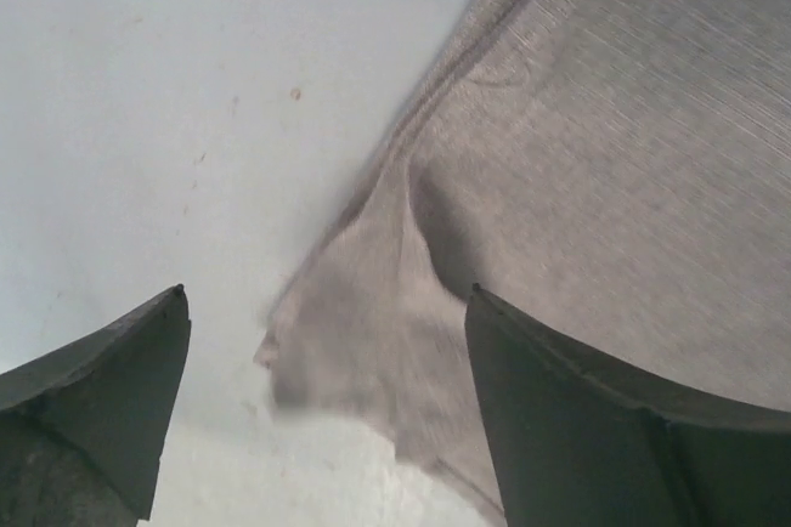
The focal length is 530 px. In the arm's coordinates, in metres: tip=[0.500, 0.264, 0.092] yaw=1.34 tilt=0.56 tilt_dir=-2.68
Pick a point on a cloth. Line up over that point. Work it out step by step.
Cloth: pixel (605, 177)
Where the gripper would land: (395, 202)
Gap right in the image ≈ 0.072 m
Gap up in the image ≈ 0.020 m
Image right, in the arm's axes = (cos(yaw), sin(yaw)) = (cos(1.34), sin(1.34)) = (0.229, 0.973)
Image up, in the arm's axes = (-sin(yaw), cos(yaw)) = (-0.973, 0.229)
Move = gap right × image right + gap up × image up = 0.072 × (0.229, 0.973) + 0.020 × (-0.973, 0.229) = (-0.003, 0.075) m
Target = tip + move = (0.500, 0.264) + (-0.003, 0.075) = (0.497, 0.339) m
Length of the move = √((-0.003)² + 0.075²) = 0.075 m
Lined up before moving (within 0.02 m)? 0.075 ≥ 0.02, so no
